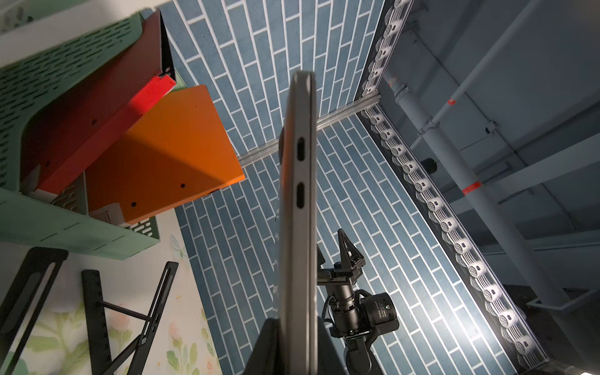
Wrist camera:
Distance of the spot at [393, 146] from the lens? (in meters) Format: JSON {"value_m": 0.841}
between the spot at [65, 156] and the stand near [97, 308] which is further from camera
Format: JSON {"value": "stand near [97, 308]"}
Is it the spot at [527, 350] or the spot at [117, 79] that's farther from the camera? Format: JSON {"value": "spot at [527, 350]"}
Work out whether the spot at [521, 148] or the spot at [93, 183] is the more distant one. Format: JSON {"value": "spot at [521, 148]"}
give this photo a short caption tilted view of a desk area with folders and a robot arm
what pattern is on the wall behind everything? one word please brick
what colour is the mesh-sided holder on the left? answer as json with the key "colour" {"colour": "green"}
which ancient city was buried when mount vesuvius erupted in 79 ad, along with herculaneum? pompeii
